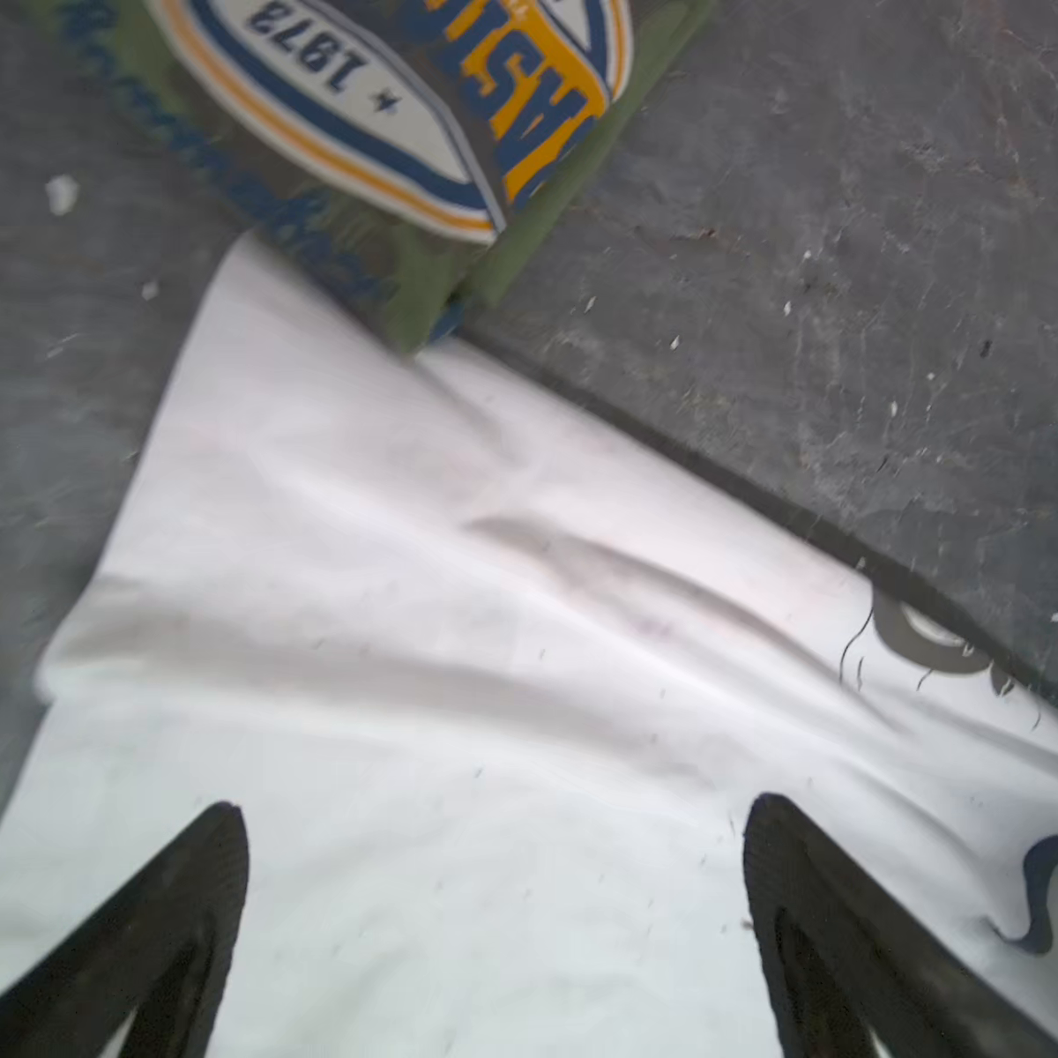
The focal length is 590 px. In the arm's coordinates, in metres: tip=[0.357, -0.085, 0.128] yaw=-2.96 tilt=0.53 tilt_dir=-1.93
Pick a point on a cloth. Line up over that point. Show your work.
Cloth: pixel (426, 629)
Where the gripper would land: (391, 656)
Offset right in the picture ≈ 0.013 m
Offset up in the picture ≈ 0.008 m
Picture right, in the arm's axes = (cos(yaw), sin(yaw)) = (cos(-2.96), sin(-2.96)) = (-0.984, -0.181)
Picture up, in the arm's axes = (-sin(yaw), cos(yaw)) = (0.181, -0.984)
Move = offset right × picture right + offset up × picture up = 0.013 × (-0.984, -0.181) + 0.008 × (0.181, -0.984) = (-0.011, -0.010) m
Goal = tip + move = (0.357, -0.085) + (-0.011, -0.010) = (0.346, -0.095) m
Length of the move = √((-0.011)² + (-0.010)²) = 0.015 m
Lined up before moving (within 0.02 m)? 0.015 < 0.02, so yes
